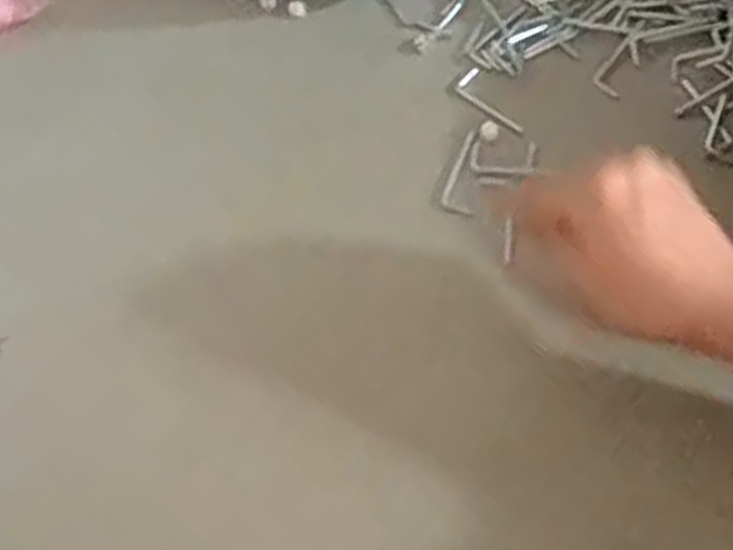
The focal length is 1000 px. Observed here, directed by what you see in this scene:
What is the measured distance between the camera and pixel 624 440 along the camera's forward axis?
49.6 cm

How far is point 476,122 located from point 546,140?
0.046 m

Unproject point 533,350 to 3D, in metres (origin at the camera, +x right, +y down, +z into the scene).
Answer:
(0.089, 0.040, 0.525)

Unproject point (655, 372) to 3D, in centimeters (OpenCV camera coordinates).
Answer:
(14.8, 5.0, 50.1)

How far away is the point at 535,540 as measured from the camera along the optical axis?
1.616ft

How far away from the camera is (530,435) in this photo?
0.506 metres

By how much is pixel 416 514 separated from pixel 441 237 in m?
0.164

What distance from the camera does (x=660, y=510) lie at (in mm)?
485

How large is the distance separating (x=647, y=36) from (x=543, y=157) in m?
0.117

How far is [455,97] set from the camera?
0.628m

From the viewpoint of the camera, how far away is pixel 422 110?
2.065 feet

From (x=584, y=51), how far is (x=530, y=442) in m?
0.269

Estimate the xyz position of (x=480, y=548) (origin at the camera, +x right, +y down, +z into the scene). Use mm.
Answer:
(57, 133, 492)

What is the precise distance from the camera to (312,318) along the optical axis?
1.884 feet

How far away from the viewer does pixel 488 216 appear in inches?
22.82

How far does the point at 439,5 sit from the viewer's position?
676 mm

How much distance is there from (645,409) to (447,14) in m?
0.310
